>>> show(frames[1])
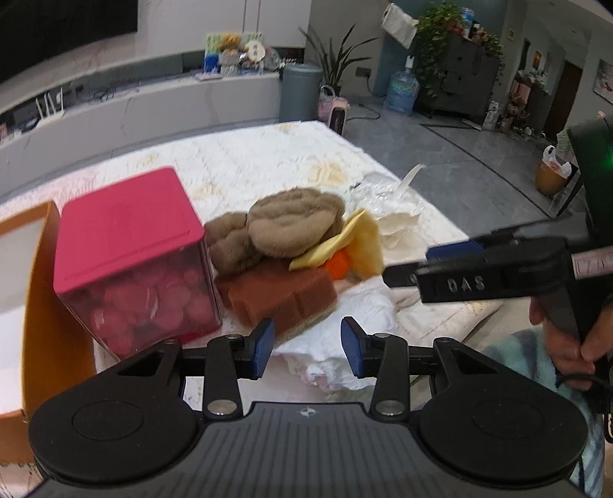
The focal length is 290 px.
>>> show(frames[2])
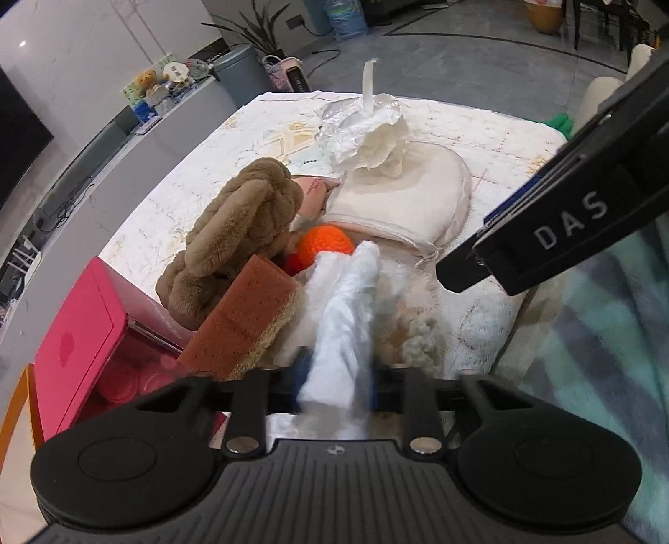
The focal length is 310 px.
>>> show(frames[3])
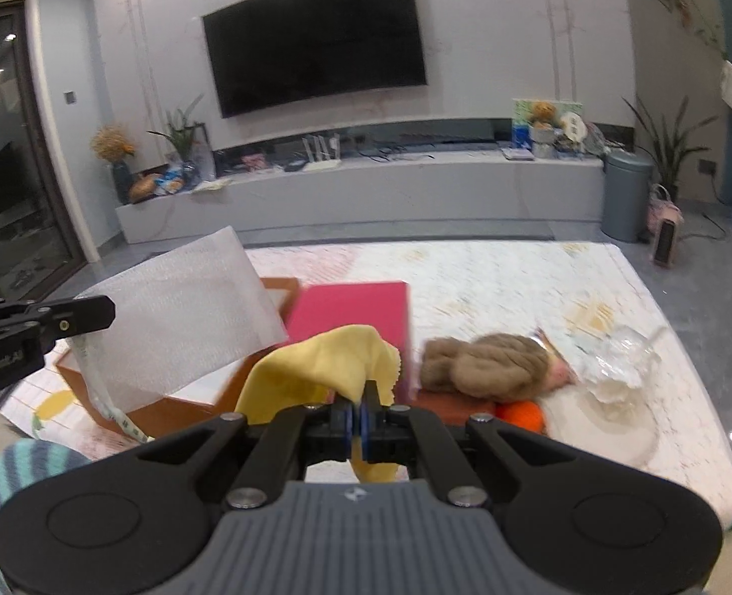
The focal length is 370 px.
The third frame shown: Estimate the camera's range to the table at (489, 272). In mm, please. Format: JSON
{"estimate_mm": 632}
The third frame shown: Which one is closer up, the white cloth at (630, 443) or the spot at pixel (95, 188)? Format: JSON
{"estimate": "white cloth at (630, 443)"}
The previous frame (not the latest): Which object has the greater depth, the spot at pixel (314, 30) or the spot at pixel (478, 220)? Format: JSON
{"estimate": "spot at pixel (314, 30)"}
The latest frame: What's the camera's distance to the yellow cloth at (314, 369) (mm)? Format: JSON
{"estimate_mm": 119}
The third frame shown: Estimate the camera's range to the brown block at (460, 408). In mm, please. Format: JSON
{"estimate_mm": 304}
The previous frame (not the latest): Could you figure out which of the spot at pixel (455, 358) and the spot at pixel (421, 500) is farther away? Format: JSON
{"estimate": "spot at pixel (455, 358)"}
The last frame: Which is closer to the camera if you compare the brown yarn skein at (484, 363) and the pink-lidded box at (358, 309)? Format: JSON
{"estimate": "brown yarn skein"}
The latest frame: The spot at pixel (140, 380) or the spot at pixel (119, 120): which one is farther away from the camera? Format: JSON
{"estimate": "spot at pixel (119, 120)"}
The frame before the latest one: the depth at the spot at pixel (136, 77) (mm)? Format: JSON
{"estimate_mm": 1219}
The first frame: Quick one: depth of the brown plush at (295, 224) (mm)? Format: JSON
{"estimate_mm": 231}
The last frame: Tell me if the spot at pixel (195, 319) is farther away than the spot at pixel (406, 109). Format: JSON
{"estimate": false}
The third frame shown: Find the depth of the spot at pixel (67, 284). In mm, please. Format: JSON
{"estimate_mm": 2139}
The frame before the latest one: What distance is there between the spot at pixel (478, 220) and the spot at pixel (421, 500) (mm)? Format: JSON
{"estimate_mm": 211}
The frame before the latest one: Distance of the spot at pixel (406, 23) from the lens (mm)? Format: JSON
{"estimate_mm": 1797}
